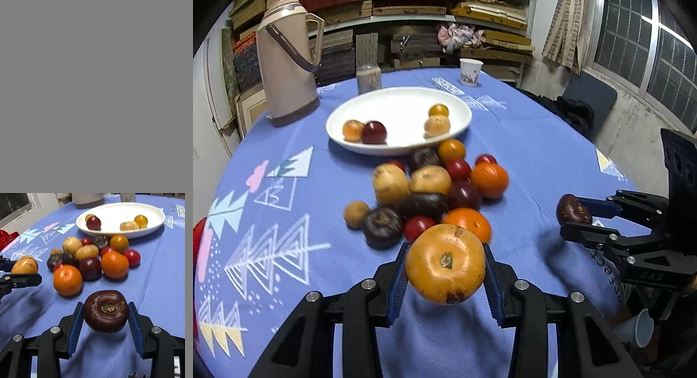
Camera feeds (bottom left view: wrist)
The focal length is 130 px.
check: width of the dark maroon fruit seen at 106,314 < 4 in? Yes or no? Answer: Yes
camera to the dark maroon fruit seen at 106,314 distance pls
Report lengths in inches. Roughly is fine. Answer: 4 in
